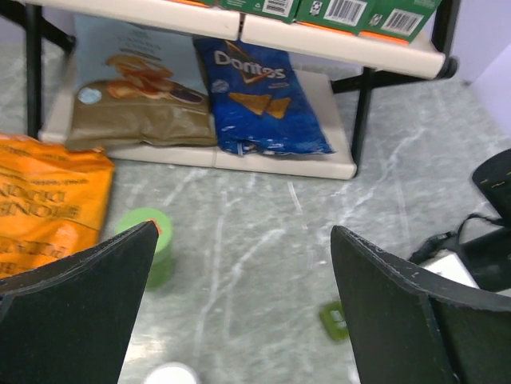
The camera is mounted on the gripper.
**Question:** fingertips to the orange crinkled chip bag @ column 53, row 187, forward component along the gripper's axis only?
1. 3.6in 2. 6.5in
**Answer:** 2

**Question:** Sideways, where's the orange crinkled chip bag compared to the fingertips?
1. left 9.6in 2. right 9.6in
**Answer:** 1

